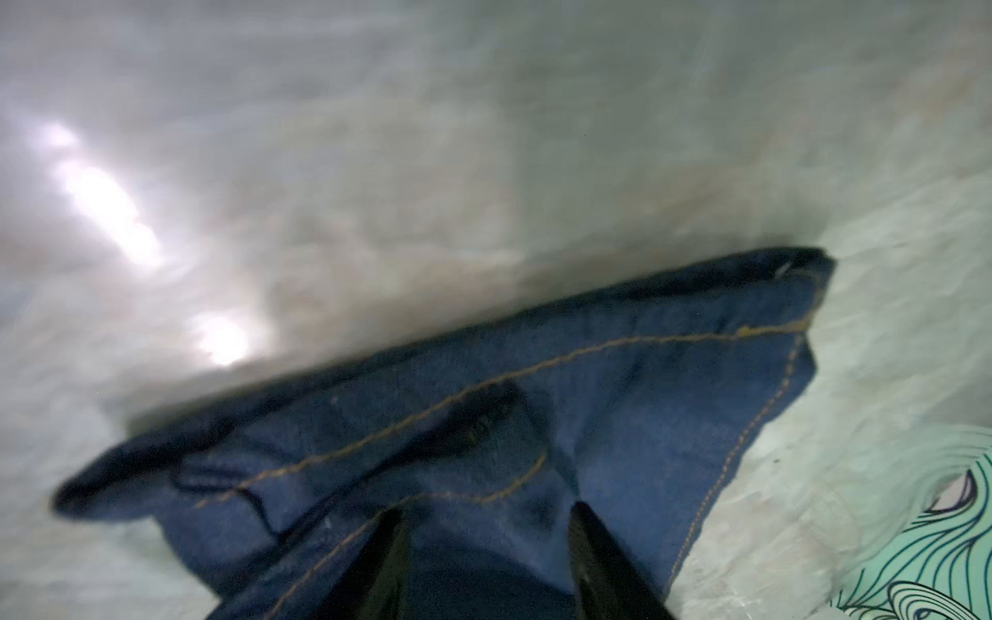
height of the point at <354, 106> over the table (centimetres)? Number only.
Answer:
0.0
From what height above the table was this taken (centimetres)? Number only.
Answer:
5.8
